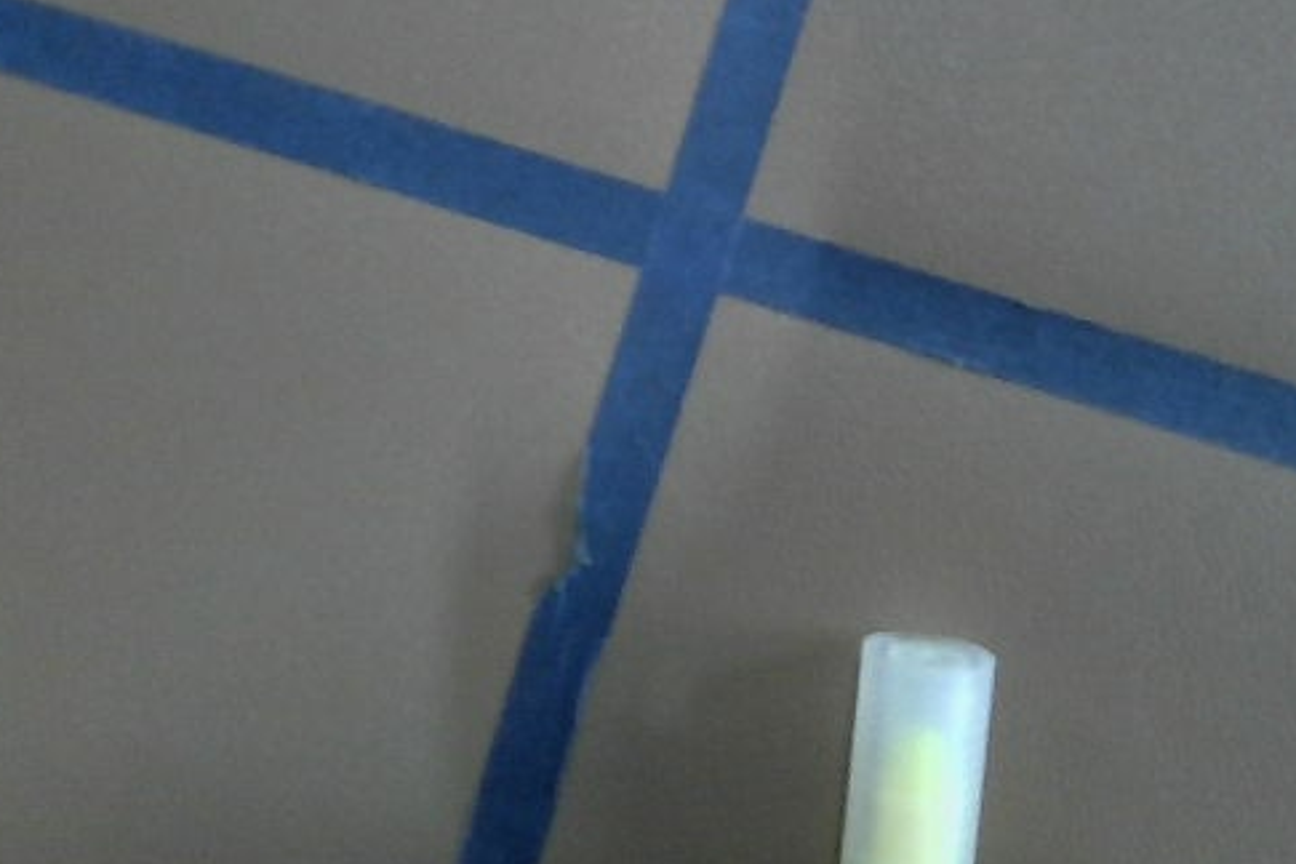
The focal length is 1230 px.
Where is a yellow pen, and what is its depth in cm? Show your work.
Position in the image: (924, 777)
Edges: (848, 781), (981, 795)
Apparent span = √((981 - 848)² + (795 - 781)²) = 134 px
True span ≈ 1.6 cm
Depth = focal length × true span / apparent span = 1230 × 1.6 / 134 = 14.7 cm
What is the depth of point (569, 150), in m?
0.16
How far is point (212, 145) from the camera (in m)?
0.16
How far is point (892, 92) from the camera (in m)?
0.15
